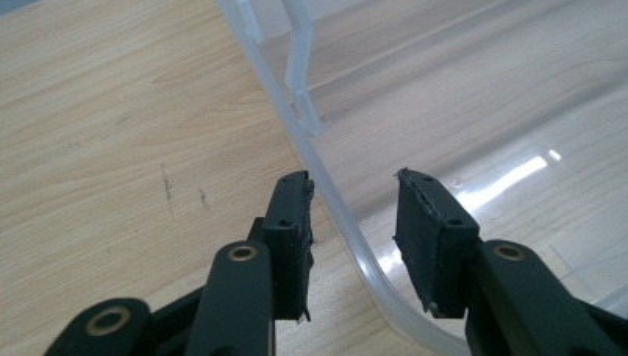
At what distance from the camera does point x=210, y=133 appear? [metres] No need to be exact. 0.24 metres
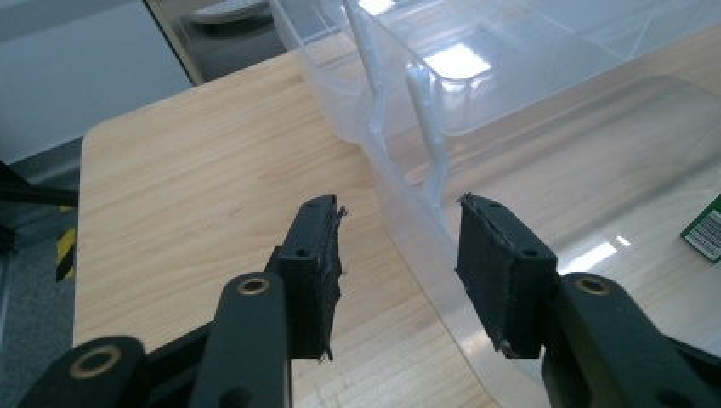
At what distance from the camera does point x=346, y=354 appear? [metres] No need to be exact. 0.23 metres
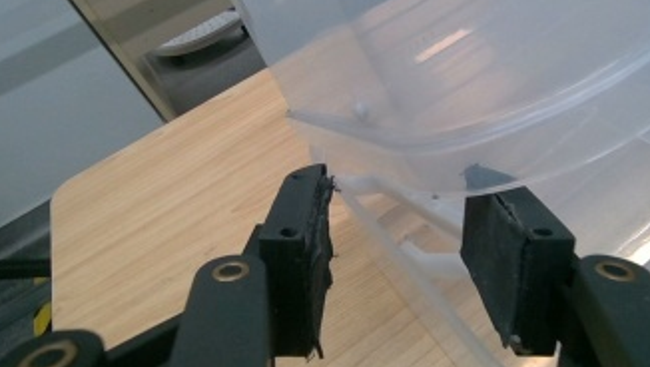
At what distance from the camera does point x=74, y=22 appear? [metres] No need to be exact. 1.20 metres
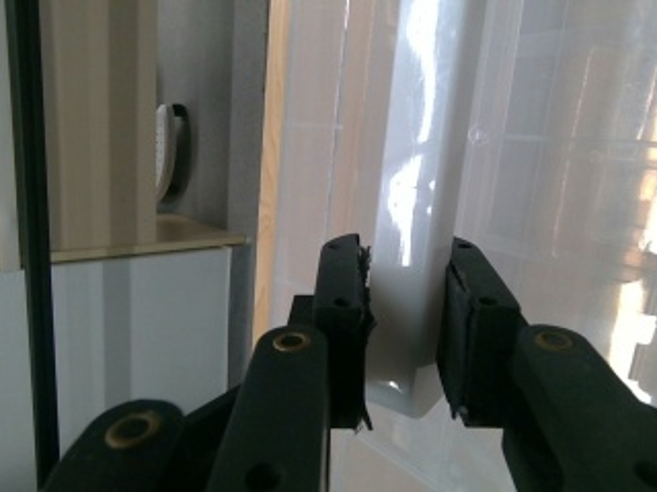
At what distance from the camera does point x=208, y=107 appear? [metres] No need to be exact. 1.72 metres
